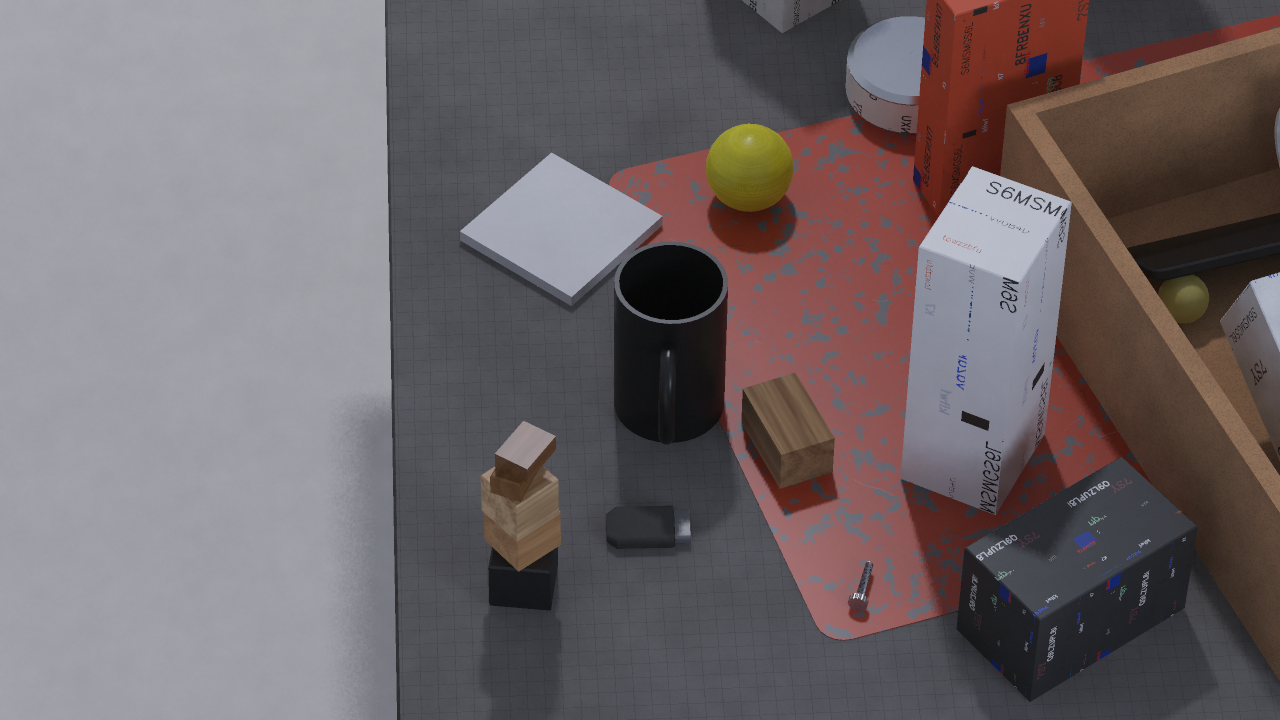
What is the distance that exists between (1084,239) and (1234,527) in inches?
8.36

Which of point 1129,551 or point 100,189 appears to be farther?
point 100,189

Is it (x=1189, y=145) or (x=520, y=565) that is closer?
(x=520, y=565)

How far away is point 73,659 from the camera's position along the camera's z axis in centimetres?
351.3

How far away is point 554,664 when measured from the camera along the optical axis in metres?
2.51

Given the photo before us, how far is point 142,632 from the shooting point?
3.53m

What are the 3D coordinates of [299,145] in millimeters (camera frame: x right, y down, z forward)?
(-314, -198, 3925)

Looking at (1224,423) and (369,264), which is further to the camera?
(369,264)

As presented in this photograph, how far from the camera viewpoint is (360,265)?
382.1 cm

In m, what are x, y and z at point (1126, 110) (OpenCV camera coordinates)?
(0.307, -0.158, 2.688)

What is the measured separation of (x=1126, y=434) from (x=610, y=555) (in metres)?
0.33

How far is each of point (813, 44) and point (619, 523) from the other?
45.2cm

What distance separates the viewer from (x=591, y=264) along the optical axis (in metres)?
2.72

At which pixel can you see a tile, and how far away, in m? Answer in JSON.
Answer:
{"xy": [561, 228], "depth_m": 2.740}

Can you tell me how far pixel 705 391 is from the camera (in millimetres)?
2604

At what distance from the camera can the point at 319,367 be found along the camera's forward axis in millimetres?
3737

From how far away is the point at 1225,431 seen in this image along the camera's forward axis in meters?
2.48

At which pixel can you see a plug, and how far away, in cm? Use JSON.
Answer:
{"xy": [647, 527], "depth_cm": 256.9}

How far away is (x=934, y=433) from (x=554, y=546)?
242mm
